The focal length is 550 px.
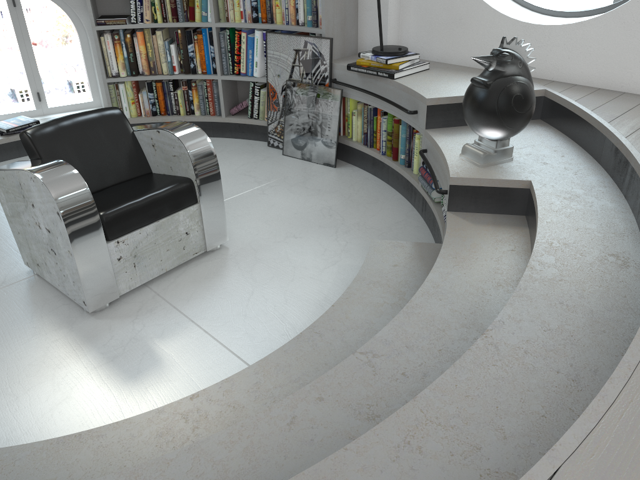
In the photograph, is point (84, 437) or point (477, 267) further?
point (477, 267)

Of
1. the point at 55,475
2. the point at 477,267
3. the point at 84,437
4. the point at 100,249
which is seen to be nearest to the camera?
the point at 55,475

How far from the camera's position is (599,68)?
3.03 m

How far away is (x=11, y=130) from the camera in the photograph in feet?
13.8

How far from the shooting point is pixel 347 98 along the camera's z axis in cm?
389

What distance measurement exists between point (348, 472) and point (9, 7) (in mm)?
4515

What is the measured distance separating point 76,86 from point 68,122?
28695 millimetres

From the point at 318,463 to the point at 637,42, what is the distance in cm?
276

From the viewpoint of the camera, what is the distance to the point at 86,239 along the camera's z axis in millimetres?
2339

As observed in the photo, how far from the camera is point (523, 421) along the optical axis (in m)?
1.26

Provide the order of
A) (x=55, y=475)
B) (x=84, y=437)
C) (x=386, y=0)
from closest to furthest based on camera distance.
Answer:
(x=55, y=475), (x=84, y=437), (x=386, y=0)

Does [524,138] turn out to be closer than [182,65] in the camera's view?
Yes

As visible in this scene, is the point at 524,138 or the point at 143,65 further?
the point at 143,65

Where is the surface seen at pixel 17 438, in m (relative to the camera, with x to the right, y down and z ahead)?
(-1.04, 0.74, 1.90)

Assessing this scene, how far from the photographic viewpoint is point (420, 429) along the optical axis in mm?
1244

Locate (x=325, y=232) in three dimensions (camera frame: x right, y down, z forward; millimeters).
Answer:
(30, 50, 3126)

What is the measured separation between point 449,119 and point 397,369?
1.79 meters

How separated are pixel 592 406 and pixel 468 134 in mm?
2087

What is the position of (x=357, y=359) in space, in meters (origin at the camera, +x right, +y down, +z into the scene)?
(0.11, 0.42, 1.70)

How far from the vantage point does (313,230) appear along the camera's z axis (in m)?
3.14

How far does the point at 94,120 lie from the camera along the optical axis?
9.29 ft

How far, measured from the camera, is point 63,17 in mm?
27116

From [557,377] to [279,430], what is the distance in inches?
28.4
